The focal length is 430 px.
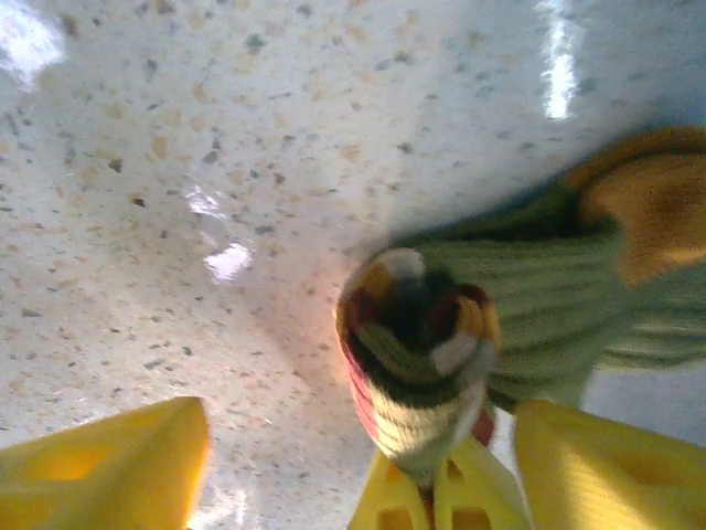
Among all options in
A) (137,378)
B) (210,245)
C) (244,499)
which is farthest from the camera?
(244,499)

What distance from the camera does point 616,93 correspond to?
0.092 m

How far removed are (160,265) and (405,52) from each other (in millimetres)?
67

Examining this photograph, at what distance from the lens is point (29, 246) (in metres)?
0.085

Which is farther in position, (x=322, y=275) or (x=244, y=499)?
(x=244, y=499)

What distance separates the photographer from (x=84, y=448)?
71 mm

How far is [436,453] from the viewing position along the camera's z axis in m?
0.105

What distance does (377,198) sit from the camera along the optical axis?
9.7 cm

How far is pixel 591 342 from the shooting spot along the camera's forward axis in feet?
0.451

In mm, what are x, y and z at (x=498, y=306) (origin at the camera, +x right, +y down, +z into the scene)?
(39, 11, 116)

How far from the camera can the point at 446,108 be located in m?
0.085

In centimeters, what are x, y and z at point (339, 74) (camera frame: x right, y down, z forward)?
(-0.2, -3.4, 7.6)

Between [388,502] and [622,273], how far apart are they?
3.69 inches

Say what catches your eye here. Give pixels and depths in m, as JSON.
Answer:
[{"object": "small roll", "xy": [419, 353], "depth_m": 0.088}]

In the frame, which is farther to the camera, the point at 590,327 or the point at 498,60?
the point at 590,327

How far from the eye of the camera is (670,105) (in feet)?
0.318

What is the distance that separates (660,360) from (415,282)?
11.8 centimetres

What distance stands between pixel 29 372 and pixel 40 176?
60mm
